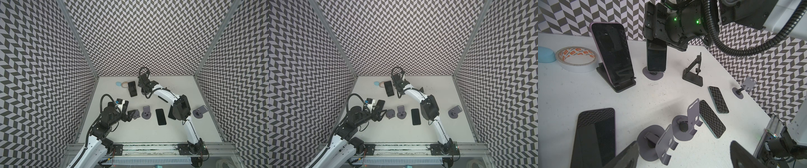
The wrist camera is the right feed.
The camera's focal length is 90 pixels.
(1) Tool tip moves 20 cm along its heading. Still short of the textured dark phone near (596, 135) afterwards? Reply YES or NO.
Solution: NO
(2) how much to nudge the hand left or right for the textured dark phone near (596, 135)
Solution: left by 20.3 cm
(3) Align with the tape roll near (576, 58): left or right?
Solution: left
